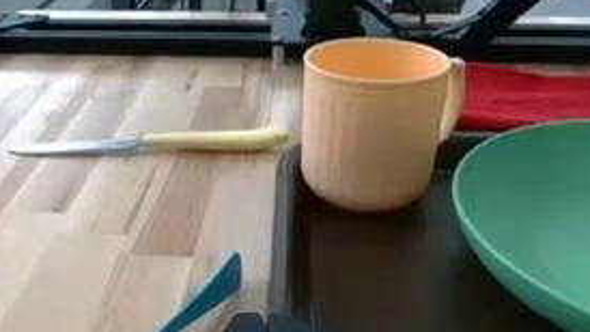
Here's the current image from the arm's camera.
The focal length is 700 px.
Distance of point 416,292 from the lens (centimeters)? Digits only.
Answer:
37.7
Distance of point 33,33 from the lens (centimeters)? Digits only.
Answer:
75.2
Distance of point 569,98 from the lens (centimeters)? Digits only.
Answer:
63.2
Distance of point 74,154 from the lens (centimeters)? Digits only.
Answer:
52.2
